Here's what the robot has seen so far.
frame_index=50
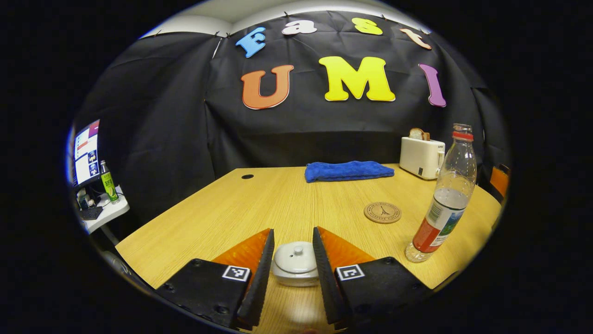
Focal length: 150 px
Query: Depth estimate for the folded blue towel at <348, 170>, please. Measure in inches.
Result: Roughly 19.3 inches
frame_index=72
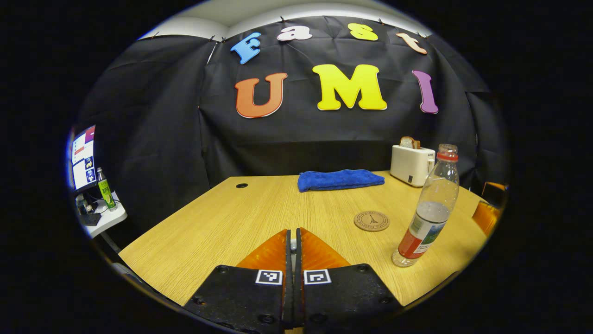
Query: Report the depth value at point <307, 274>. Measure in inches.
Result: Roughly 2.6 inches
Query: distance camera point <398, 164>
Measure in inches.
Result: Roughly 19.8 inches
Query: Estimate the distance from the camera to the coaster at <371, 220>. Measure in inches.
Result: Roughly 10.9 inches
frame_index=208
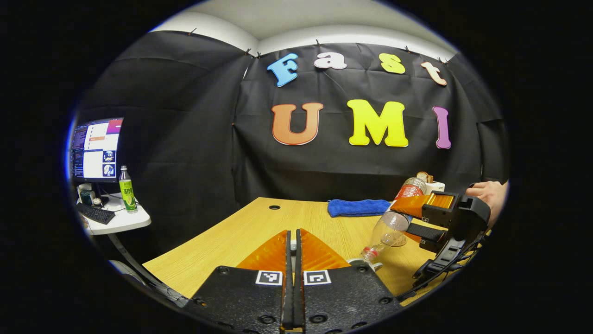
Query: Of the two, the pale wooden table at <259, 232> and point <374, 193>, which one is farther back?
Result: Point <374, 193>
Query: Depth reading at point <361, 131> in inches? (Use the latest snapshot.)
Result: Roughly 26.9 inches
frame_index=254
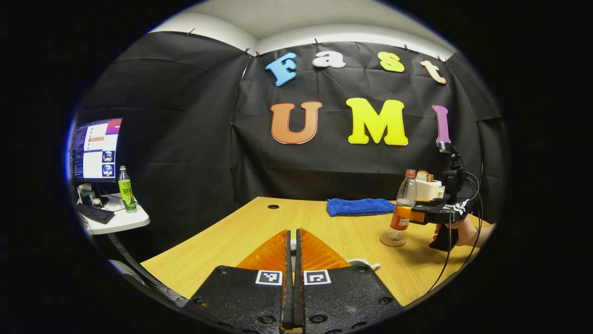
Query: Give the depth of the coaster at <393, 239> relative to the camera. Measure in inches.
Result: Roughly 11.6 inches
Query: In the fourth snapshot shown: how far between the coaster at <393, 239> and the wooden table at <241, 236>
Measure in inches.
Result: Roughly 16.6 inches
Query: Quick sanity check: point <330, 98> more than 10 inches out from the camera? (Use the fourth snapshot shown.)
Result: Yep
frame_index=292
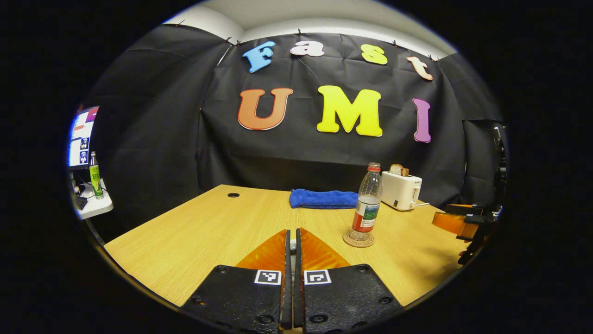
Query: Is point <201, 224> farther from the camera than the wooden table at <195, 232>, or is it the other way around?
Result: Point <201, 224>
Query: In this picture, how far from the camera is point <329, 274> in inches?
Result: Roughly 2.6 inches
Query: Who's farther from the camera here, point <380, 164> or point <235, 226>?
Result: Point <380, 164>
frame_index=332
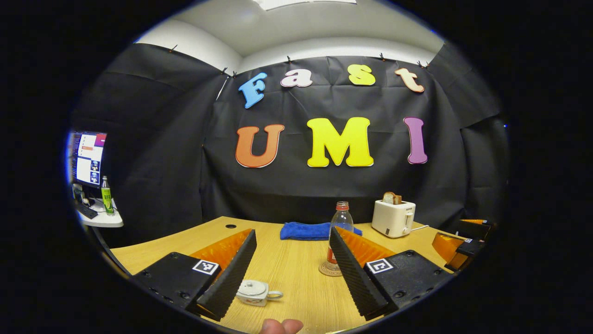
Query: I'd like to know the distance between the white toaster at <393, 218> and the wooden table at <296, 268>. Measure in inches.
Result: Roughly 15.2 inches
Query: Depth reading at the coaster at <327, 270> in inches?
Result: Roughly 11.3 inches
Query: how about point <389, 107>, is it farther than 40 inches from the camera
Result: Nope
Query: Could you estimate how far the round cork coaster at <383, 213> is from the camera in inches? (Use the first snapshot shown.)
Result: Roughly 9.9 inches
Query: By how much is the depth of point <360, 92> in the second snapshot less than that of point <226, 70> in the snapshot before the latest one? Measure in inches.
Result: 6.8 inches
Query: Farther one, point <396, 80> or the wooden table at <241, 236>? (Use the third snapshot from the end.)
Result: Point <396, 80>
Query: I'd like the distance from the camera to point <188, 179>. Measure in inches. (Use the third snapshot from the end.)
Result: Roughly 23.5 inches
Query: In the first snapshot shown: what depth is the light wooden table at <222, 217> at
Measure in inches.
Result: Roughly 10.8 inches
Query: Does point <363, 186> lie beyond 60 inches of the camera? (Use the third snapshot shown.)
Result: Nope
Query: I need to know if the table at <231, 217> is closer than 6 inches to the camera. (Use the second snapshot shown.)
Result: Nope
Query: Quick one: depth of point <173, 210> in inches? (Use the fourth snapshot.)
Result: Roughly 19.9 inches
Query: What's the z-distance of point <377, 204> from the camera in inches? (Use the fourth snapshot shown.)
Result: Roughly 22.7 inches
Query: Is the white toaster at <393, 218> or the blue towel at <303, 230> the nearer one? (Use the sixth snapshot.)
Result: The white toaster
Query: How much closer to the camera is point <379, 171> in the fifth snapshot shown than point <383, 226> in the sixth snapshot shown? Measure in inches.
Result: 7.7 inches
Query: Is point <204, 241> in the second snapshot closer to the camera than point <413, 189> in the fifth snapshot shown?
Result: Yep
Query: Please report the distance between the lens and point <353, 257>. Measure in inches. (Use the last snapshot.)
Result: Roughly 3.2 inches
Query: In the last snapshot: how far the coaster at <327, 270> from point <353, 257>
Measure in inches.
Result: Roughly 12.0 inches
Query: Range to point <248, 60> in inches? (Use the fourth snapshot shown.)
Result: Roughly 35.5 inches
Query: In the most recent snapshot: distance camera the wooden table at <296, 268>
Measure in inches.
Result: Roughly 11.8 inches
